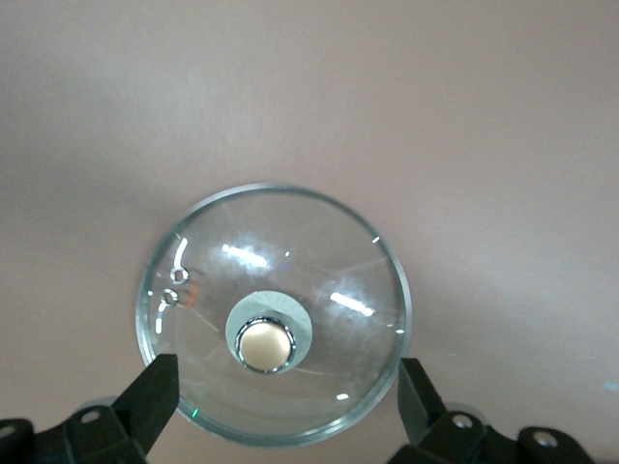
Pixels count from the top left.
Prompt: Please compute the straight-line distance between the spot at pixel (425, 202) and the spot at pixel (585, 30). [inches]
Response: 7.8 inches

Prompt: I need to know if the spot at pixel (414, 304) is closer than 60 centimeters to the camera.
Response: yes

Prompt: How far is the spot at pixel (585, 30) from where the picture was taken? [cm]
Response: 32.0 centimeters

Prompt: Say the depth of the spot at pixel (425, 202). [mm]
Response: 332 millimeters

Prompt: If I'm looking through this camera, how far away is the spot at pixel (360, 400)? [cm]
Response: 35.0 centimeters

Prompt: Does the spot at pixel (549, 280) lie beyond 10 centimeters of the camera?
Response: yes

